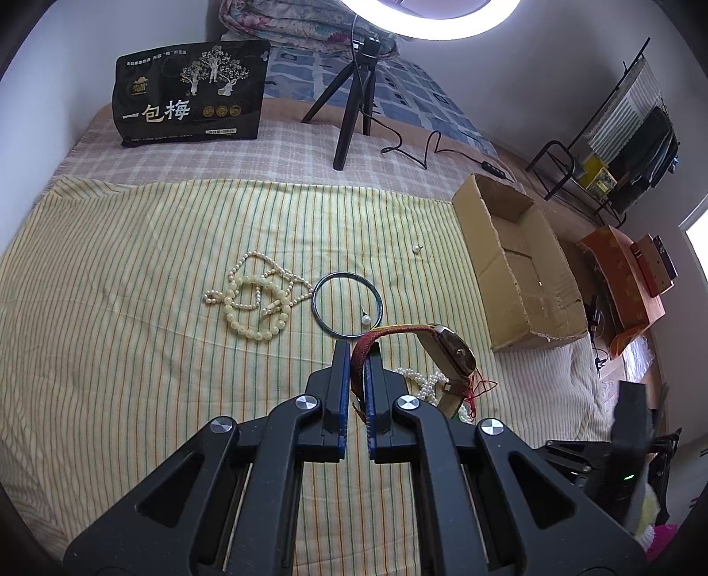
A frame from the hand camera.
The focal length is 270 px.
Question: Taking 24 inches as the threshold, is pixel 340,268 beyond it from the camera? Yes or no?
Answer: no

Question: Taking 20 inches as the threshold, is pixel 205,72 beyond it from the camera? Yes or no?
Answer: no

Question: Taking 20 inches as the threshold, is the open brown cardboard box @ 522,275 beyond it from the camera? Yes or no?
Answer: no

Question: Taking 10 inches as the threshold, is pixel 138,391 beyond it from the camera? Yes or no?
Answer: no

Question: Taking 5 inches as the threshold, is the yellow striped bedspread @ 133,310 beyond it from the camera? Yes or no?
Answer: yes

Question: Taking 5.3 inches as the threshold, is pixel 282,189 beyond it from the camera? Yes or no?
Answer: yes

